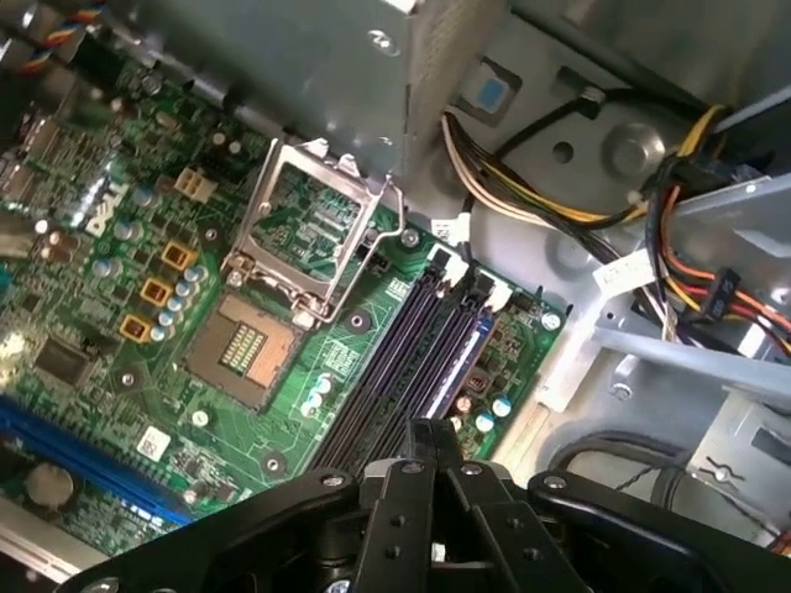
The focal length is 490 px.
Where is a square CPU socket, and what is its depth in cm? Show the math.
Pixel: (242, 349)
Opposite edges: (203, 328), (282, 374)
Size in the image = √((282 − 203)² + (374 − 328)²) = 91 px
True size ≈ 4.1 cm
Depth = focal length × true size / size in the image = 490 × 4.1 / 91 = 22.1 cm
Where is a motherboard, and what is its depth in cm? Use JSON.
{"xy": [226, 324], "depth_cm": 21.6}
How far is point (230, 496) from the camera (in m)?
0.220
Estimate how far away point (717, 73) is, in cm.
18.5
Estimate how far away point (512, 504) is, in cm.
9.6
